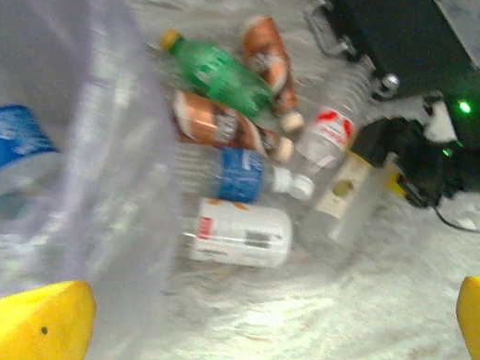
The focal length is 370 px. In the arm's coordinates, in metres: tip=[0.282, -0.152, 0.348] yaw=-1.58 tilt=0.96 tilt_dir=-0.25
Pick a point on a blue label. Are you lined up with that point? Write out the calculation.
Blue label: at (5, 134)
Spot straight below the gripper: (170, 334)
Error right in the image ≈ -0.138 m
Error up in the image ≈ 0.117 m
Image right, in the arm's axes = (cos(yaw), sin(yaw)) = (cos(-1.58), sin(-1.58)) = (-0.009, -1.000)
Image up, in the arm's axes = (-sin(yaw), cos(yaw)) = (1.000, -0.009)
Move = error right * image right + error up * image up = -0.138 * (-0.009, -1.000) + 0.117 * (1.000, -0.009) = (0.118, 0.137) m
New position = tip + move = (0.282, -0.152) + (0.118, 0.137) = (0.400, -0.015) m
Length of the move = sqrt(0.118^2 + 0.137^2) = 0.181 m
Lined up (within 0.02 m)? 0.181 >= 0.02, so no
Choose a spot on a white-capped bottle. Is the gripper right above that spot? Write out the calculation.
White-capped bottle: at (225, 232)
Spot straight below the gripper: (170, 334)
Error right in the image ≈ 0.037 m
Error up in the image ≈ 0.093 m
Image right, in the arm's axes = (cos(yaw), sin(yaw)) = (cos(-1.58), sin(-1.58)) = (-0.009, -1.000)
Image up, in the arm's axes = (-sin(yaw), cos(yaw)) = (1.000, -0.009)
Move = error right * image right + error up * image up = 0.037 * (-0.009, -1.000) + 0.093 * (1.000, -0.009) = (0.093, -0.038) m
New position = tip + move = (0.282, -0.152) + (0.093, -0.038) = (0.375, -0.190) m
Length of the move = sqrt(0.093^2 + (-0.038)^2) = 0.100 m
Lined up (within 0.02 m)? 0.100 >= 0.02, so no
